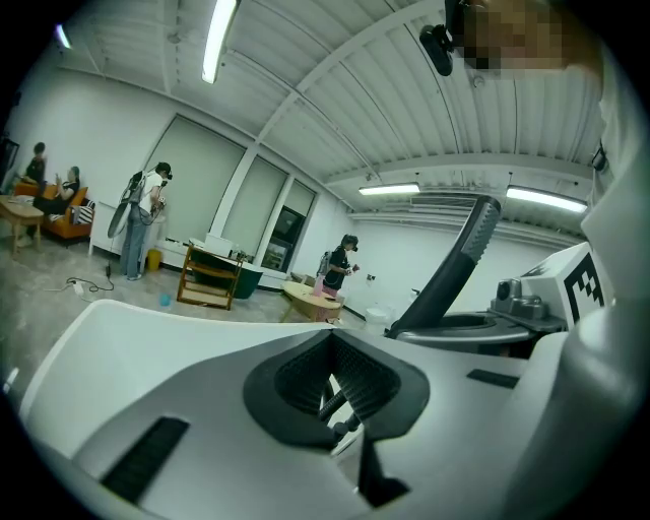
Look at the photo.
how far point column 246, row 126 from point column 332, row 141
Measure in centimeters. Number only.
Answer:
156.5
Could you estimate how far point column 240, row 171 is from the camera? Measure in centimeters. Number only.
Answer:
240.6
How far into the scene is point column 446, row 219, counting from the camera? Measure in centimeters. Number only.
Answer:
246.4
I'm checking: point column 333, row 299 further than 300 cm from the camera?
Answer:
nope
